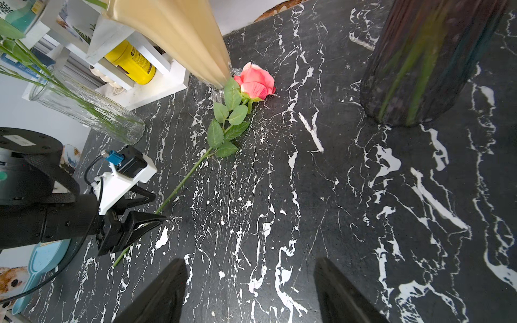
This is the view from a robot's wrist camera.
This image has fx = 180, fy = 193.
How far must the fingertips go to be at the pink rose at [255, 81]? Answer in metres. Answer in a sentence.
Measured at the fingertips, my distance to the pink rose at [255, 81] is 0.298 metres.

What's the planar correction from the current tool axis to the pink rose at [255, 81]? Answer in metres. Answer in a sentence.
To center the pink rose at [255, 81] on the tool axis, the gripper moves 0.002 metres right and 0.066 metres up.

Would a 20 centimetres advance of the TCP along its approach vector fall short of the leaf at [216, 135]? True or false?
true

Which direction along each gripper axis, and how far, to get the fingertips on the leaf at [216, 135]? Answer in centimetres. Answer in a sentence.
The fingertips will meet the leaf at [216, 135] after a gripper-frame move of 7.5 centimetres left, 2.5 centimetres down and 27.9 centimetres forward.

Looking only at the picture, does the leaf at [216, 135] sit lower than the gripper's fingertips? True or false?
False.

